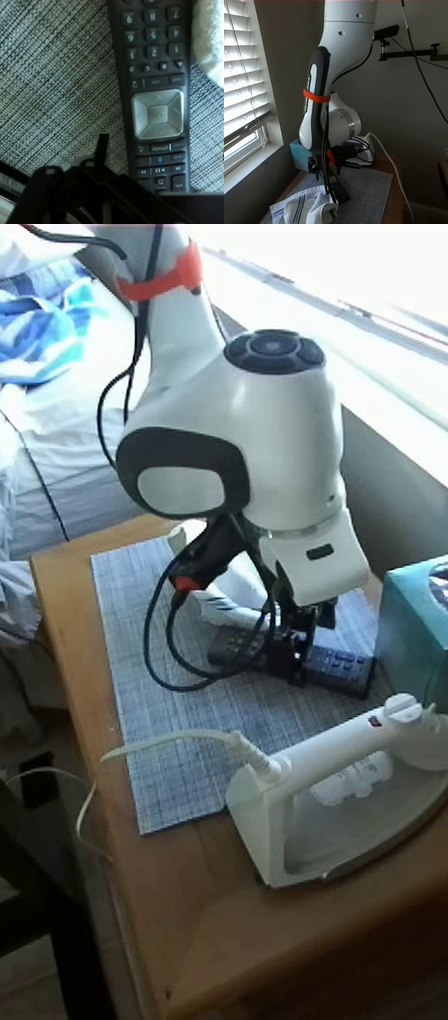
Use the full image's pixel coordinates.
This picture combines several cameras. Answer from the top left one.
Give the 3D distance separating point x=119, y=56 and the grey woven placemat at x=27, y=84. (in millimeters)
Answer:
~75 millimeters
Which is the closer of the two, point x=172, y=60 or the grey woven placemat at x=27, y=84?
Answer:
Point x=172, y=60
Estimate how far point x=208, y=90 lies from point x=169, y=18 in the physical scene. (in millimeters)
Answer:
~71 millimeters
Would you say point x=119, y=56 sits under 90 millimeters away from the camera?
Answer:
No
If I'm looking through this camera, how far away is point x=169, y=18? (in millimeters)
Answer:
~129 millimeters
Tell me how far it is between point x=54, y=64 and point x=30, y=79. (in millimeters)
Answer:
~22 millimeters
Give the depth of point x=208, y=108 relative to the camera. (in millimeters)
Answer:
~179 millimeters
